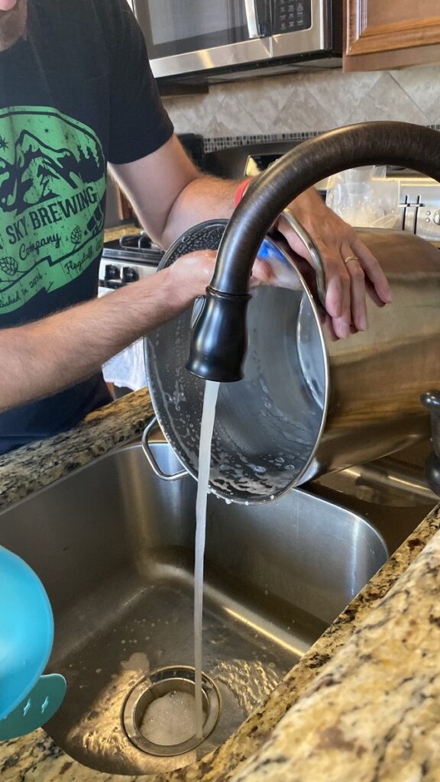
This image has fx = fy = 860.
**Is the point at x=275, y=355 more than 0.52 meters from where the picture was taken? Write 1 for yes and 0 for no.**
1

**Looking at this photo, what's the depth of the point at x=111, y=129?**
roughly 1.28 meters

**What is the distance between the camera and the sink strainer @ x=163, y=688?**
roughly 1.03 meters

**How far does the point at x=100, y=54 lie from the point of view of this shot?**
roughly 1.21 meters

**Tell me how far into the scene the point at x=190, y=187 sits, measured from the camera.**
roughly 1.31 meters

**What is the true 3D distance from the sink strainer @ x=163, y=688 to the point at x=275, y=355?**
roughly 0.43 meters

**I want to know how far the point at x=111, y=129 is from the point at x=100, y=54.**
roughly 0.11 meters

